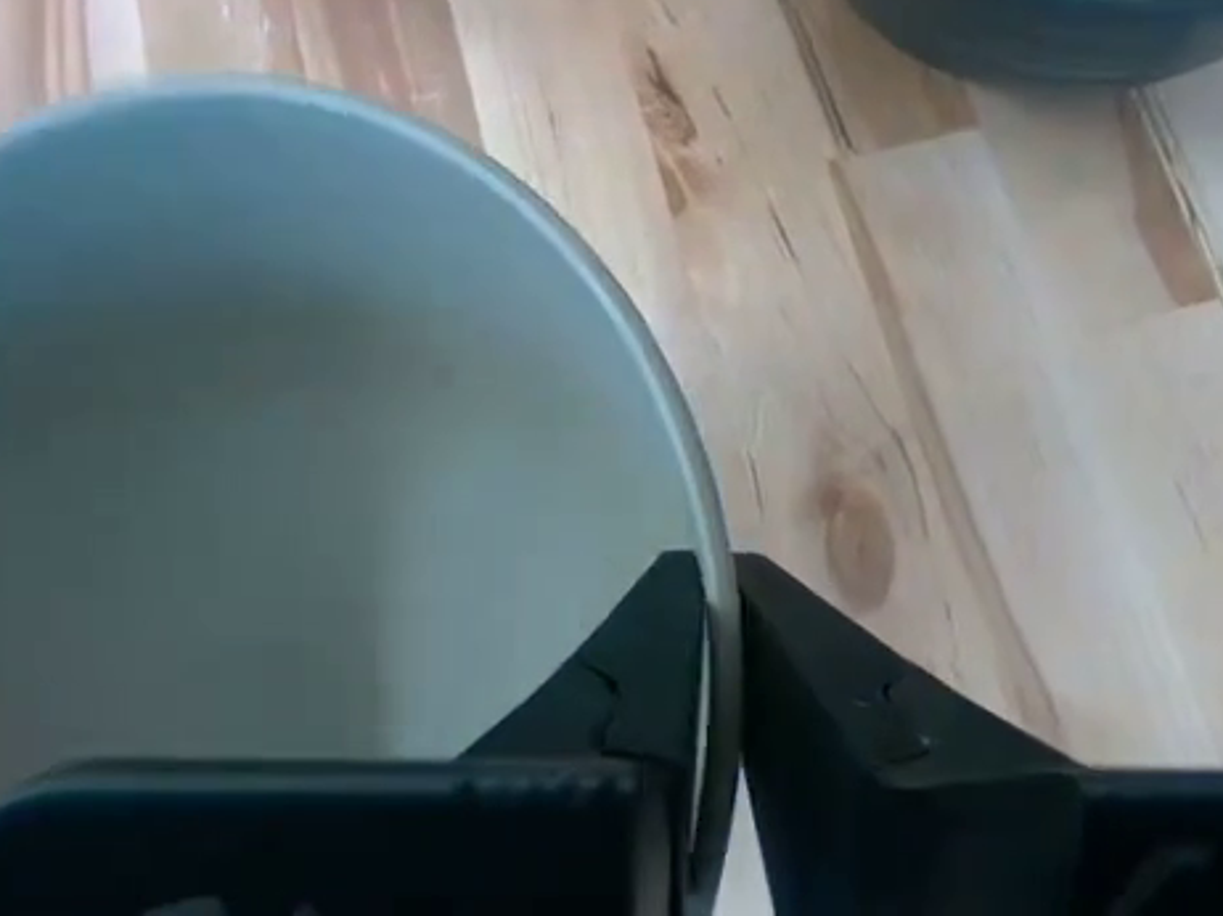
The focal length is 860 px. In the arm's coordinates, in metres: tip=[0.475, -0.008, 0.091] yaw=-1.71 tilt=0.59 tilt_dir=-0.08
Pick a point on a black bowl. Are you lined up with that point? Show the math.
Black bowl: at (999, 19)
Spot straight below the gripper: (710, 626)
Offset right in the picture ≈ 0.061 m
Offset up in the picture ≈ 0.120 m
Picture right, in the arm's axes = (cos(yaw), sin(yaw)) = (cos(-1.71), sin(-1.71)) = (-0.139, -0.990)
Picture up, in the arm's axes = (-sin(yaw), cos(yaw)) = (0.990, -0.139)
Move = offset right × picture right + offset up × picture up = 0.061 × (-0.139, -0.990) + 0.120 × (0.990, -0.139) = (0.110, -0.077) m
Target = tip + move = (0.475, -0.008) + (0.110, -0.077) = (0.585, -0.085) m
Distance to move = √(0.110² + (-0.077)²) = 0.134 m
Lined up (within 0.02 m)? 0.134 ≥ 0.02, so no
